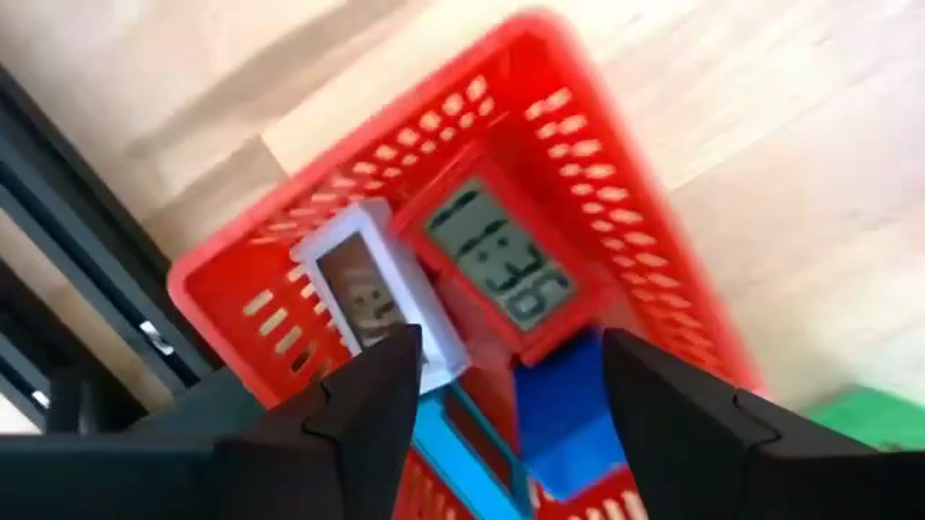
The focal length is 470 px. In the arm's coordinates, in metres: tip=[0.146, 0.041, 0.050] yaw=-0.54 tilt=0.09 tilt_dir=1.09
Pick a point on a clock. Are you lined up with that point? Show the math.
Clock: at (367, 276)
Where the gripper would land: (501, 302)
Error right in the picture ≈ -0.042 m
Error up in the picture ≈ 0.005 m
Picture right, in the arm's axes = (cos(yaw), sin(yaw)) = (cos(-0.54), sin(-0.54)) = (0.858, -0.514)
Picture up, in the arm's axes = (-sin(yaw), cos(yaw)) = (0.514, 0.858)
Move = error right × picture right + error up × picture up = -0.042 × (0.858, -0.514) + 0.005 × (0.514, 0.858) = (-0.033, 0.026) m
Target = tip + move = (0.146, 0.041) + (-0.033, 0.026) = (0.113, 0.067) m
Distance to move = √((-0.033)² + 0.026²) = 0.042 m
Lined up (within 0.02 m)? 0.042 ≥ 0.02, so no
